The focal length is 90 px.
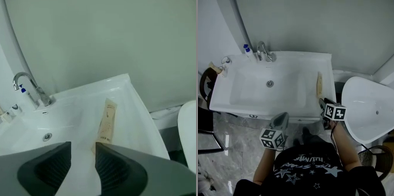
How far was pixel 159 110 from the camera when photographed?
0.646 meters

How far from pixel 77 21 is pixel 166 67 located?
0.636 meters

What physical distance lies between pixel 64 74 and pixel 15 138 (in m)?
0.601

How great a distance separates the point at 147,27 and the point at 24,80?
980mm

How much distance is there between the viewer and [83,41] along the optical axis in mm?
500

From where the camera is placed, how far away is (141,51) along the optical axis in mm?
489

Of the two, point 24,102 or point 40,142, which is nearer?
point 40,142

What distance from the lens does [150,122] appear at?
0.198 meters

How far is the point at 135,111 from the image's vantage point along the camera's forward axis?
10.08 inches

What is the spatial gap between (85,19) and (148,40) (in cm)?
40.0

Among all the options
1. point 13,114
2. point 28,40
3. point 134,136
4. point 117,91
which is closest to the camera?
point 134,136

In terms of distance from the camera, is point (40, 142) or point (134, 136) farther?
point (40, 142)

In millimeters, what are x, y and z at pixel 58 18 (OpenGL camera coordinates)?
(-243, 534, -428)

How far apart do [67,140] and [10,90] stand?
2.437 ft

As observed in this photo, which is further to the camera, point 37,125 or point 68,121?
point 37,125

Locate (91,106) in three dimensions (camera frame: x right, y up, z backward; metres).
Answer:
(-0.028, -0.040, -0.408)

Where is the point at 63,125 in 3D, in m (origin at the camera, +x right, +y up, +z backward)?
(-0.206, -0.168, -0.489)

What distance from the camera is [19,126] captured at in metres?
0.509

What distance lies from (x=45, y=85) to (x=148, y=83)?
81.7 cm

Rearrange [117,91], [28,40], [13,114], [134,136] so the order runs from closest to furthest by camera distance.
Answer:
[134,136], [117,91], [28,40], [13,114]

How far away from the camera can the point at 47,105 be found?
0.520 metres

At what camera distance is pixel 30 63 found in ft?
2.001

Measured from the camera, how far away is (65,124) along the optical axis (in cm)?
48.4
